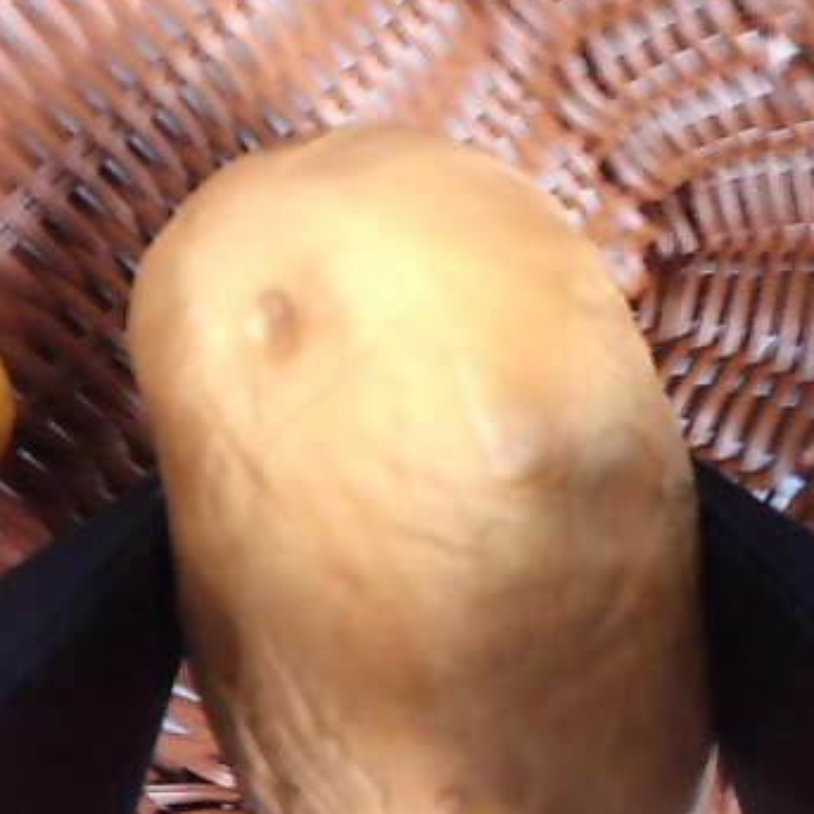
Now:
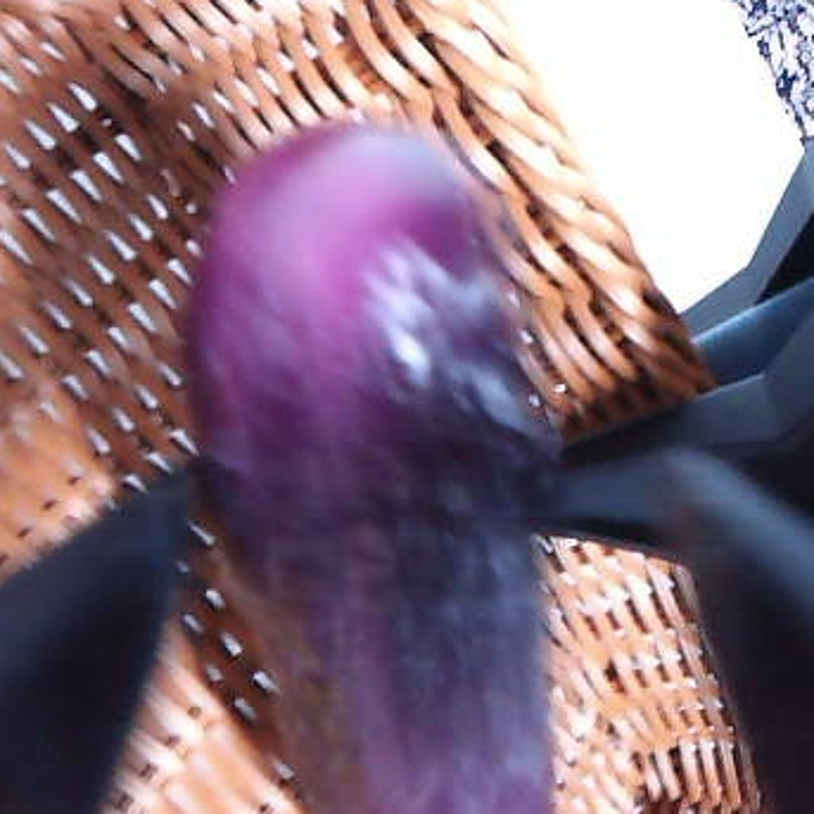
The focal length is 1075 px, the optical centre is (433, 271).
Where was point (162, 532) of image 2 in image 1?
on the gripper
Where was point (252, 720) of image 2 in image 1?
on the gripper
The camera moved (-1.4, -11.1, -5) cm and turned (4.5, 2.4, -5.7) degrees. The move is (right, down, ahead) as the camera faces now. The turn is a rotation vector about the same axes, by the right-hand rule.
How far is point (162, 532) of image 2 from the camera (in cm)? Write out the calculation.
Match in image 1: it moves with the camera, so can't triangulate
Depth ≈ 10.7 cm
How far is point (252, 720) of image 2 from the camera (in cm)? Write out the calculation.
Match in image 1: it moves with the camera, so can't triangulate
Depth ≈ 9.4 cm
